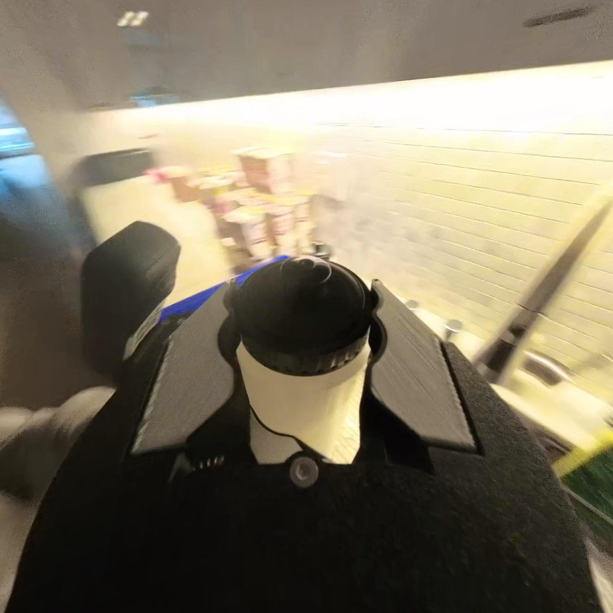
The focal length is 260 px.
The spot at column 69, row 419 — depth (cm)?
21.1 centimetres

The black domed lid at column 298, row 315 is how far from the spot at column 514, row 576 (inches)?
3.4 inches

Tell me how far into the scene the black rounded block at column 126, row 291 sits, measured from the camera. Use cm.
11.5 centimetres

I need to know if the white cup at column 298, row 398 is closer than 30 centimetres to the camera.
yes

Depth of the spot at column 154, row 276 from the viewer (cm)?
12.1 centimetres

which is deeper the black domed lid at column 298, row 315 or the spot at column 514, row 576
the black domed lid at column 298, row 315

